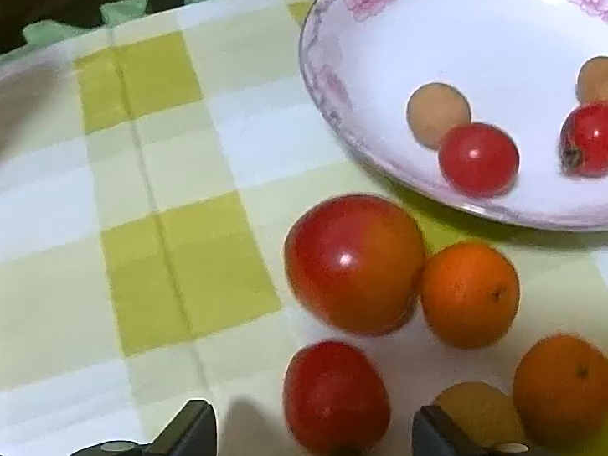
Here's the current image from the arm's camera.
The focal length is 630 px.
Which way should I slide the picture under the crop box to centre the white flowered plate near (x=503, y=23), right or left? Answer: left
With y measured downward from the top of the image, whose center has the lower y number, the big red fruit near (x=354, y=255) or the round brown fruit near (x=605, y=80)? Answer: the round brown fruit
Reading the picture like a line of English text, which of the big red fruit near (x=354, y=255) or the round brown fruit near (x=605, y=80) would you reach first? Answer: the big red fruit
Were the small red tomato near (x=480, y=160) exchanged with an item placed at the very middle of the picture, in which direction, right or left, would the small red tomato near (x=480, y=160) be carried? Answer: left
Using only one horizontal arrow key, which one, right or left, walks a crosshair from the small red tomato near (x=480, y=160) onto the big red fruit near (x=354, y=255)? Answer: left
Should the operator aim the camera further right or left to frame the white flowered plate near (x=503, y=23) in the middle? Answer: right
